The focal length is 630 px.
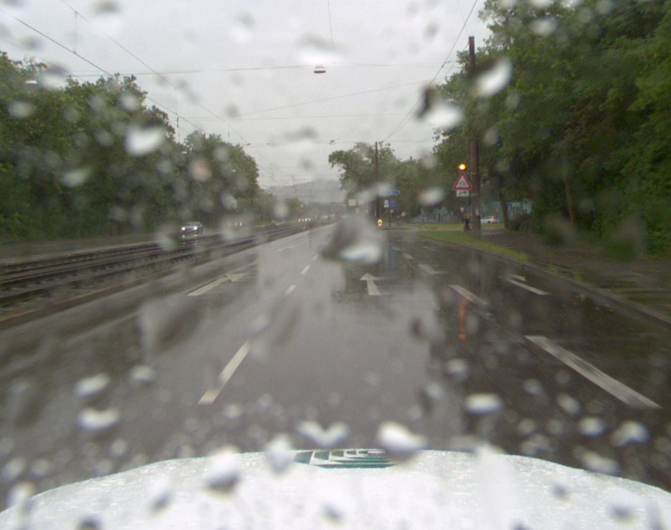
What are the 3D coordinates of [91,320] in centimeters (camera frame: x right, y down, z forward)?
(-377, 81, 975)

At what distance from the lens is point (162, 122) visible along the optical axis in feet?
237

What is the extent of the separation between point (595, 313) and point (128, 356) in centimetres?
703

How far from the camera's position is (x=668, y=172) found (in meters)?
19.2

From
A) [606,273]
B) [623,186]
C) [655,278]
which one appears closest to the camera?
[655,278]

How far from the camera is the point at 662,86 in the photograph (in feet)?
52.3

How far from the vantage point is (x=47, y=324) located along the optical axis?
30.9 feet

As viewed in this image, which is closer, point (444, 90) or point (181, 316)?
point (181, 316)

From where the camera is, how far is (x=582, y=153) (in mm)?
25847

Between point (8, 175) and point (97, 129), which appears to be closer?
point (8, 175)

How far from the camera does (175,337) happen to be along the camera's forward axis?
27.2 feet

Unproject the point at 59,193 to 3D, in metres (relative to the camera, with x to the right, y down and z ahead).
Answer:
(-23.98, -6.27, 53.83)

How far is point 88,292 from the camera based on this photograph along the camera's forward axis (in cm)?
1262

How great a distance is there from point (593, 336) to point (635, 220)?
50.9 feet

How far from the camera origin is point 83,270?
17292 mm

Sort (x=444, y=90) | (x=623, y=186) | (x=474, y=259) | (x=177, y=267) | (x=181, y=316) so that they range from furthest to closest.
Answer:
(x=444, y=90), (x=474, y=259), (x=623, y=186), (x=177, y=267), (x=181, y=316)

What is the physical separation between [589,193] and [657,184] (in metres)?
9.52

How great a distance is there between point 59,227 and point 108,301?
158 ft

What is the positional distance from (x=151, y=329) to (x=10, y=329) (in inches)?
77.3

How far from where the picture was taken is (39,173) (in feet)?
173

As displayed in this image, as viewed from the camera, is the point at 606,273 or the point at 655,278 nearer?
the point at 655,278

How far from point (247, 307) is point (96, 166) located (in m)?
57.3

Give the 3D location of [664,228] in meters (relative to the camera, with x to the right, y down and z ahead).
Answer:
(10.16, -1.17, 19.27)
